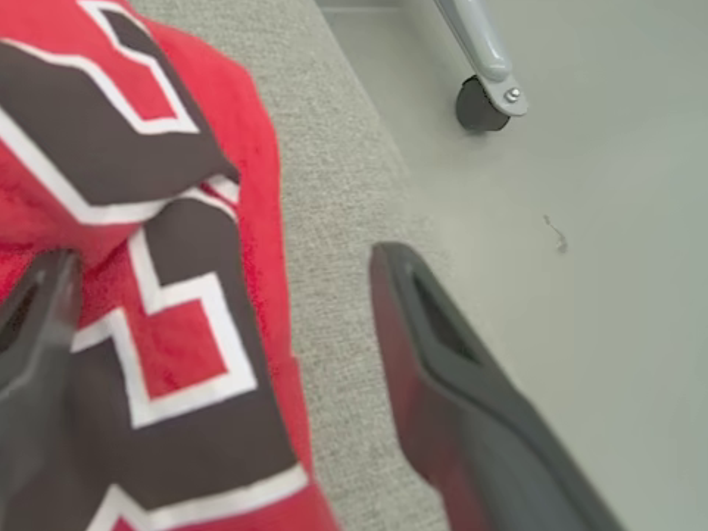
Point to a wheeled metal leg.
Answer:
[485,38]

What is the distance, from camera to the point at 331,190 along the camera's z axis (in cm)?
21.8

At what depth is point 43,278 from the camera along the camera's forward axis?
0.316 ft

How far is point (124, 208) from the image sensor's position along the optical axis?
0.11 m

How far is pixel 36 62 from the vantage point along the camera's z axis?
0.355 feet
